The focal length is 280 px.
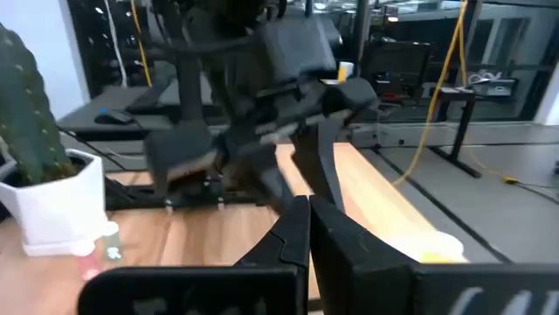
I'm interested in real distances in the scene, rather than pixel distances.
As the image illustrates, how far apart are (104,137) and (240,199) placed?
1.739 feet

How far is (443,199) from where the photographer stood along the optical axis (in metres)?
2.274

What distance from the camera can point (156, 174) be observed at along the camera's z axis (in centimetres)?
17.9

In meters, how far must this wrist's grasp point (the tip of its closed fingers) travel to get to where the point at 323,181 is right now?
0.120

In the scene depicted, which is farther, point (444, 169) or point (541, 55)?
point (541, 55)

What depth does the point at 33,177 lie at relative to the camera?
427mm

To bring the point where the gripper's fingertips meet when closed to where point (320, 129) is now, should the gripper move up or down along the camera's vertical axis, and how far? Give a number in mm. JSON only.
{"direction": "up", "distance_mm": 39}

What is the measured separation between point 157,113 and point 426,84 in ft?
6.903

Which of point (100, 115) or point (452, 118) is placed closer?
point (100, 115)

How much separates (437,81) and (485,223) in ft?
4.084

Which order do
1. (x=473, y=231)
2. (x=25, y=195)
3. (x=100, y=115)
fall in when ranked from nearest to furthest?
(x=25, y=195)
(x=100, y=115)
(x=473, y=231)

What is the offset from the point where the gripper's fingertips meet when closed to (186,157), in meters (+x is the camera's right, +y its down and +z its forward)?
(-0.073, -0.018, 0.070)

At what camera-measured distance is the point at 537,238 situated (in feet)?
6.160

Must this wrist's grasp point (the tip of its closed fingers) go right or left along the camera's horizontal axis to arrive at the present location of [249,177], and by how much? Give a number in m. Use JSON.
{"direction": "left", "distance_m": 0.036}

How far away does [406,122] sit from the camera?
3.573 metres

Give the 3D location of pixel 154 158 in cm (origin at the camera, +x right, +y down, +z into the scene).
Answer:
(-8.1, 0.1, 17.5)

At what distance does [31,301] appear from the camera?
15.20 inches

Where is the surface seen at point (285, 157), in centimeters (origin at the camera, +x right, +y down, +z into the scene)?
(0.0, 0.0, 49.5)

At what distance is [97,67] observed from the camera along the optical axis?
3.129 m

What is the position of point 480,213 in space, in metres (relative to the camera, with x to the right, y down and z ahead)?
(1.468, 0.428, 2.105)

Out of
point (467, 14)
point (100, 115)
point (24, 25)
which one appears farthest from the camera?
point (467, 14)

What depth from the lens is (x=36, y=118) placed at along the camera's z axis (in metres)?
0.394

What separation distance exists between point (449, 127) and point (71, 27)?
14.962ft

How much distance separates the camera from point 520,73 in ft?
13.064

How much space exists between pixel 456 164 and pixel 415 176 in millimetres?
630

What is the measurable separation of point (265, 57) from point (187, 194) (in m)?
0.494

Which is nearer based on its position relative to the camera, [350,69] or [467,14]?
[350,69]
